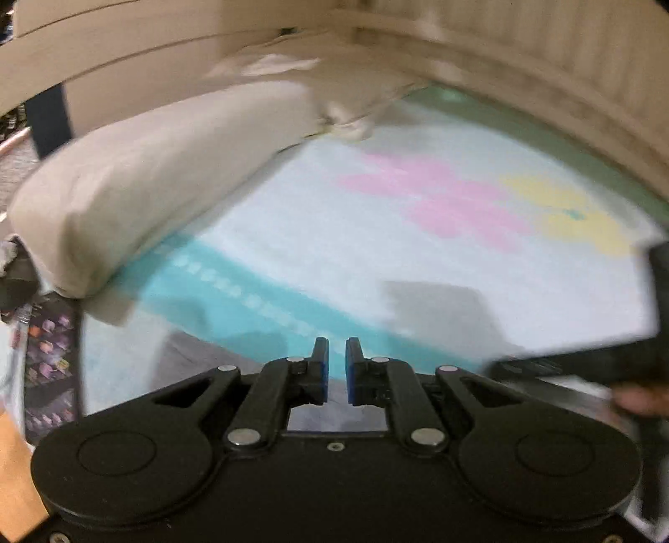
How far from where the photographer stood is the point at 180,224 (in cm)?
32.9

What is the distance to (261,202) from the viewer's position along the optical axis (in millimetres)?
392

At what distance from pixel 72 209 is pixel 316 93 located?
49.3cm

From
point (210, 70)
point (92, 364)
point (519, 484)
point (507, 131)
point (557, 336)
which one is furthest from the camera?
point (507, 131)

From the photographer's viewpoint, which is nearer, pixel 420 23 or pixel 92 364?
pixel 92 364

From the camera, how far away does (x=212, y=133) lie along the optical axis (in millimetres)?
349

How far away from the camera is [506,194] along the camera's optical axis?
50.1 cm

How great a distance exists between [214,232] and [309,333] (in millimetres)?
172

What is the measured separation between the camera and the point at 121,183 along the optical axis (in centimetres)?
25.9

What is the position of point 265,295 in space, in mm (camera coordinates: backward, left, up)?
(-291, 67, -18)

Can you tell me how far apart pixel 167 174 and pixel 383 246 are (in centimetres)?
26.1

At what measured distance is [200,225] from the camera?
34.4cm

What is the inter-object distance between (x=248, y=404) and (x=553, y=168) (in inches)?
35.63

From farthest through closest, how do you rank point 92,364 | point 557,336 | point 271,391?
point 557,336, point 92,364, point 271,391

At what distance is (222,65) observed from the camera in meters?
0.604

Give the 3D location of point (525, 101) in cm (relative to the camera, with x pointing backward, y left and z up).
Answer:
(-86.1, -69.1, 64.0)

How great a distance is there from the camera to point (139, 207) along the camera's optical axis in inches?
10.68

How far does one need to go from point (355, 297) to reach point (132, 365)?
0.218 metres

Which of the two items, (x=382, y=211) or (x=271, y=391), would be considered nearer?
(x=271, y=391)

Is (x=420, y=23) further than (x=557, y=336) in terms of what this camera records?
Yes

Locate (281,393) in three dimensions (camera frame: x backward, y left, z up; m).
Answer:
(-0.081, 0.015, -0.032)

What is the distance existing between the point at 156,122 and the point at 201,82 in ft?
1.054

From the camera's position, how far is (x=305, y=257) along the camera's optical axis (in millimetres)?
334
